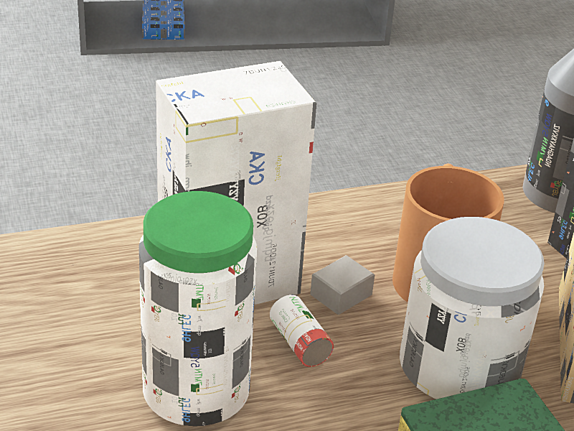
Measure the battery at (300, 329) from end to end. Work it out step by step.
Actual size ≈ 5.6 cm
Edge pixels: (279, 299), (323, 361)
Size in pixels = sqrt((323 - 279)^2 + (361 - 299)^2) = 76 px
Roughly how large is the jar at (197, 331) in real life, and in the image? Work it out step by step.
Actual size ≈ 15.3 cm
Edge pixels: (197, 191), (197, 425)
Size in pixels = 425 - 191 = 234 px
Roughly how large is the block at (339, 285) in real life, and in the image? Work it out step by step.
Actual size ≈ 4.3 cm
Edge pixels: (317, 299), (366, 269)
Size in pixels = sqrt((366 - 317)^2 + (299 - 269)^2) = 57 px
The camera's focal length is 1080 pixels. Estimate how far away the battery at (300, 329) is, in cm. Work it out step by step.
Distance = focal length * actual size / size in pixels = 1080 * 5.6 / 76 = 79.6 cm
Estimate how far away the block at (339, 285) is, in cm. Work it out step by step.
Distance = focal length * actual size / size in pixels = 1080 * 4.3 / 57 = 81.5 cm
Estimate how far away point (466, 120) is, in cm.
224.9
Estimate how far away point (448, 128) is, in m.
2.220
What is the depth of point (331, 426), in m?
0.717
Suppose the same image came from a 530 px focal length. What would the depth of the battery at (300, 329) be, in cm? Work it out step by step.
Distance = focal length * actual size / size in pixels = 530 * 5.6 / 76 = 39.1 cm
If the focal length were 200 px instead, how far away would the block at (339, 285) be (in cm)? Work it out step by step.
Distance = focal length * actual size / size in pixels = 200 * 4.3 / 57 = 15.1 cm
